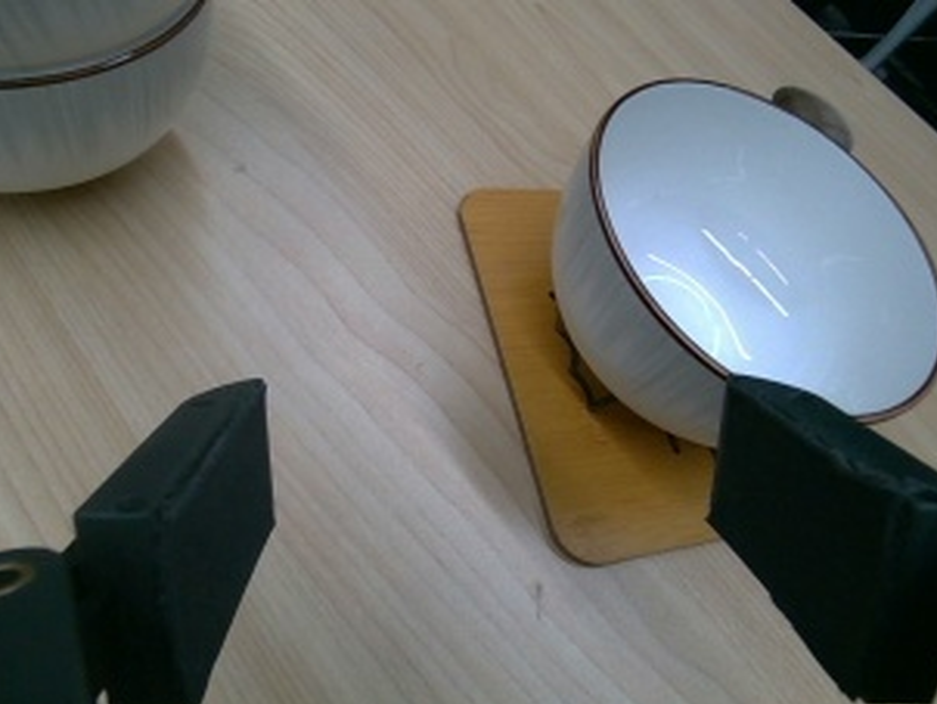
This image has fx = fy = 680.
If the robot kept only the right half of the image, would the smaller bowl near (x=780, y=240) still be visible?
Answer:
yes
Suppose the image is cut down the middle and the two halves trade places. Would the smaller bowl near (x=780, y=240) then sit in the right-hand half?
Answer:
no
